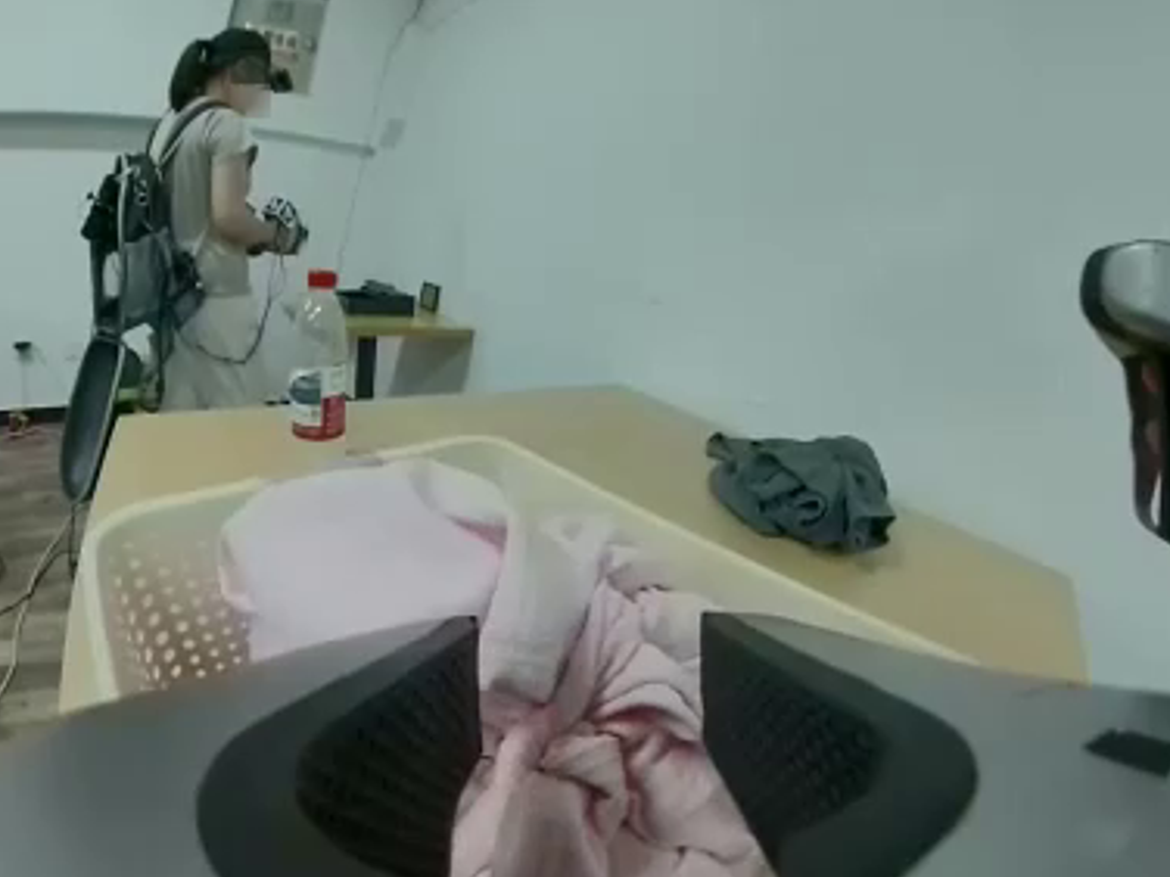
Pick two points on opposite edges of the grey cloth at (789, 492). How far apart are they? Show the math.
Physical size ≈ 22.5 cm
Opposite edges: (712, 491), (884, 495)
Size in the image = √((884 - 712)² + (495 - 491)²) = 172 px
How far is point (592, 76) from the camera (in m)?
1.26
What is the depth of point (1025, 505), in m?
0.61
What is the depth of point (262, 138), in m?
1.95
